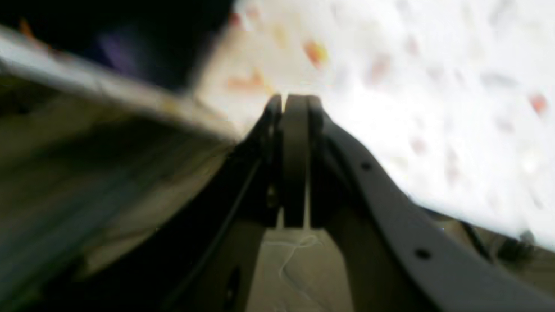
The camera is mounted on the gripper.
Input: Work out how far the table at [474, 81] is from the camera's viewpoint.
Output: about 5.8 inches
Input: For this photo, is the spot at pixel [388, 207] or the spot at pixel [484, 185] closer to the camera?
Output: the spot at pixel [388, 207]
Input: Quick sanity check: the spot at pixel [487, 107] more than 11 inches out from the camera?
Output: no
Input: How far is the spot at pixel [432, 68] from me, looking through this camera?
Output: about 5.9 inches
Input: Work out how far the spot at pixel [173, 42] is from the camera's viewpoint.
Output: about 6.4 inches
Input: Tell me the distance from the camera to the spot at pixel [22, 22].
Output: about 6.8 inches
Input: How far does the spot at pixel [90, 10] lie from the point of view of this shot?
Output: about 6.5 inches
